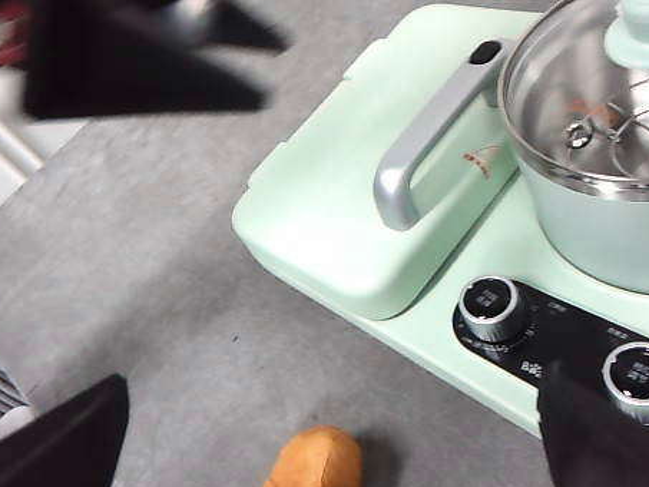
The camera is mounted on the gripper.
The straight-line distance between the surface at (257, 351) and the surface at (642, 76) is 12.9 in.
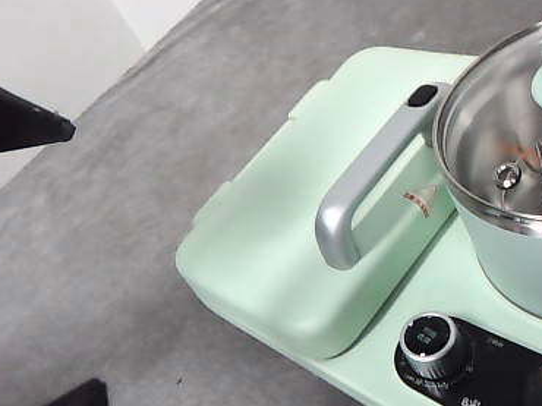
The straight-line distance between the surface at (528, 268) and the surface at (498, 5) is 17.1 in.
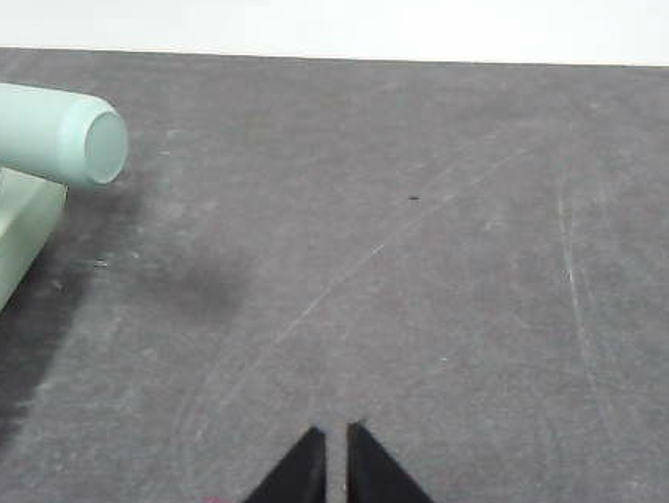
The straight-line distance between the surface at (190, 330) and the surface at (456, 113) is 13.4 in.
